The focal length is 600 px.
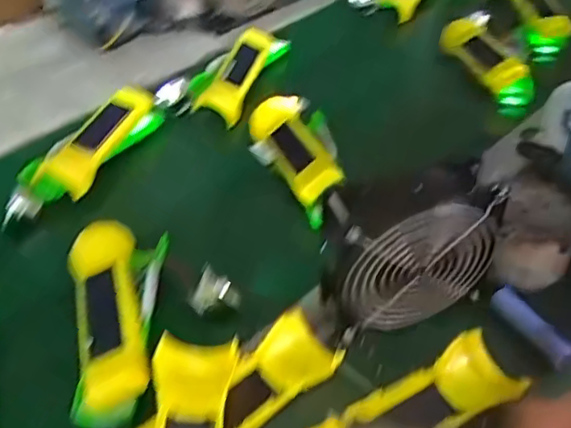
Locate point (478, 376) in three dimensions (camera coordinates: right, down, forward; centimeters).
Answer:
(12.8, 10.8, 39.5)

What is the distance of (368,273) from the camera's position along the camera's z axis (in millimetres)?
398

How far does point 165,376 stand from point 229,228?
463 millimetres

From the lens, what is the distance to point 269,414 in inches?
15.36

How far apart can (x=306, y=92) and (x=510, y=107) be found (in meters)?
0.408

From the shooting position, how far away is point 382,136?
1084mm

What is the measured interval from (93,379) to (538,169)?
1.300 ft

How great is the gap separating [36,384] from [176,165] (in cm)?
38.6

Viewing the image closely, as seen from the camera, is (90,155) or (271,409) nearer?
(271,409)

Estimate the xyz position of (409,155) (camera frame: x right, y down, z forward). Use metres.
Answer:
(0.231, -0.109, 1.111)

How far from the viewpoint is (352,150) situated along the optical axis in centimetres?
111.7

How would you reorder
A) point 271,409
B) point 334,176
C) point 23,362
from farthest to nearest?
1. point 334,176
2. point 23,362
3. point 271,409

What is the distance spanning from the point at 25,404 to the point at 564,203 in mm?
439

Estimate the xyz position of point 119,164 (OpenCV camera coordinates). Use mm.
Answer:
(-222, -66, 798)

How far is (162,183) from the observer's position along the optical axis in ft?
2.654

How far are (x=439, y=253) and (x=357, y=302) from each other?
0.211 ft

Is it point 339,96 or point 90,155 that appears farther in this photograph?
point 339,96

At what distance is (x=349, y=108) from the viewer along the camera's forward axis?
103.2cm

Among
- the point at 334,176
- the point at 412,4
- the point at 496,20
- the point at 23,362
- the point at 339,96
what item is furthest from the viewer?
the point at 339,96

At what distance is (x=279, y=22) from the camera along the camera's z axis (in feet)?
2.999

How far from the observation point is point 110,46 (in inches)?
32.53

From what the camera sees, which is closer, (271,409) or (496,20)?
(271,409)

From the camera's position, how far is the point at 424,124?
1026 mm
